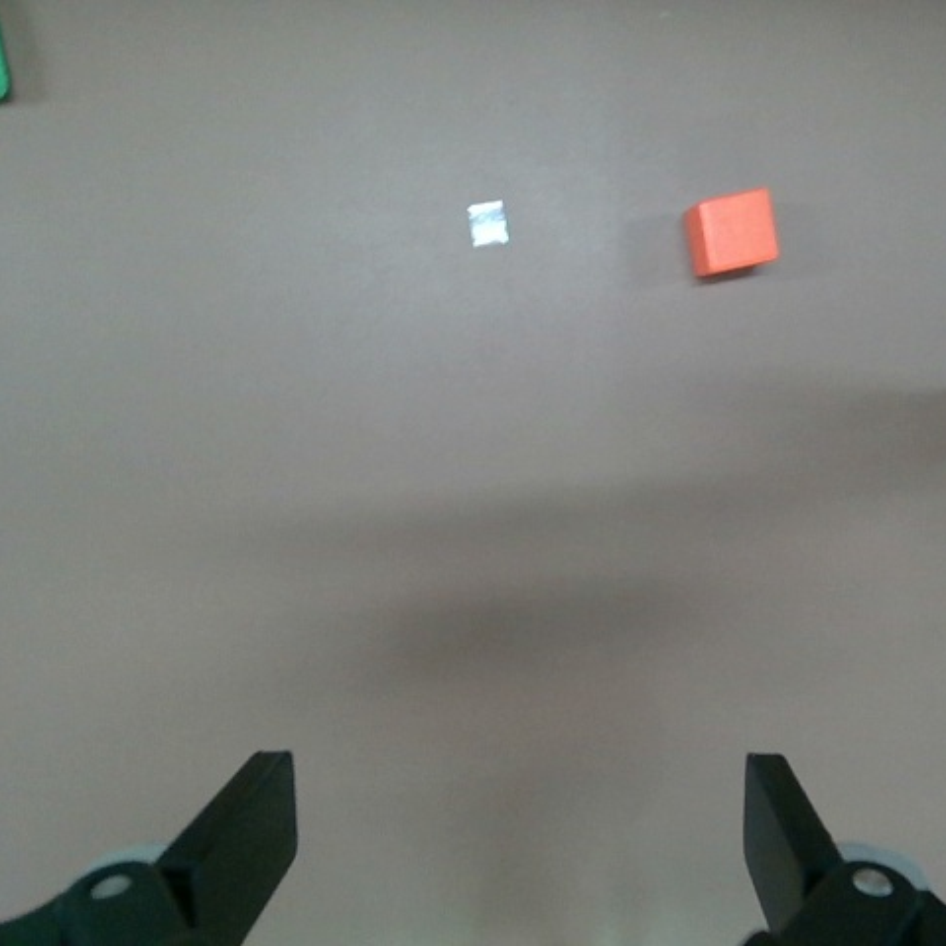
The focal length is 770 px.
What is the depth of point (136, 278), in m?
0.556
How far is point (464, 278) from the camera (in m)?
0.574
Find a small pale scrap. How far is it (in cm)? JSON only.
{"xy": [487, 217], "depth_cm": 56.8}
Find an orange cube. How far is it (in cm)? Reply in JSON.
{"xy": [732, 235], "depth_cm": 53.5}
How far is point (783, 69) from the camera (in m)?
0.563
